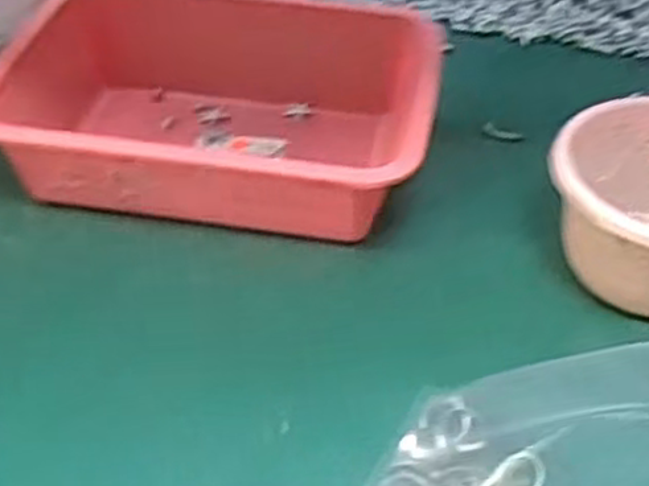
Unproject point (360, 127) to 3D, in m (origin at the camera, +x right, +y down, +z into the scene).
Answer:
(0.027, -0.090, 0.736)

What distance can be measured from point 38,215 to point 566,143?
360mm

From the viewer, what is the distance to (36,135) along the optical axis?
0.607m

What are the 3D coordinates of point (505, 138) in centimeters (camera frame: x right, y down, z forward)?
(14.5, -8.3, 75.8)

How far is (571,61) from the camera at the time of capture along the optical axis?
849mm

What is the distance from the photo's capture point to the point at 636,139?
627 millimetres

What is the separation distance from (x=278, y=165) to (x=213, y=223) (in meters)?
0.107

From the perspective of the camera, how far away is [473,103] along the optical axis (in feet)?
2.626

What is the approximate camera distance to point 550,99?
2.640 feet

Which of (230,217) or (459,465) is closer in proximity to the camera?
(459,465)

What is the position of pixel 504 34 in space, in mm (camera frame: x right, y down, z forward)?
(165, -190, 876)

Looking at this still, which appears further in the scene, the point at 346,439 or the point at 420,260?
the point at 420,260

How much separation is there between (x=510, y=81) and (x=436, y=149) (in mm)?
127

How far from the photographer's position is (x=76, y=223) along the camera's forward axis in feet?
2.136

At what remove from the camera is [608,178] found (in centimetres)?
63.3

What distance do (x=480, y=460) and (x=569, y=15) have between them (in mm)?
533

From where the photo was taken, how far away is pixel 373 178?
22.52 inches

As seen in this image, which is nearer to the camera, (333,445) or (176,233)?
(333,445)

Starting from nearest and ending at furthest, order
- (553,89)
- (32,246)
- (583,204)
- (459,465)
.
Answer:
(459,465) → (583,204) → (32,246) → (553,89)

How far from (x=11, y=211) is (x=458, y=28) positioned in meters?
0.458

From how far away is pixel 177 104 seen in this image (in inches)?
30.10

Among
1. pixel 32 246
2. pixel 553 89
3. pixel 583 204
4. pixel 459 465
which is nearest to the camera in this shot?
pixel 459 465

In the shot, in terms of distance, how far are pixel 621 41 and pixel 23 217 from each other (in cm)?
55.1
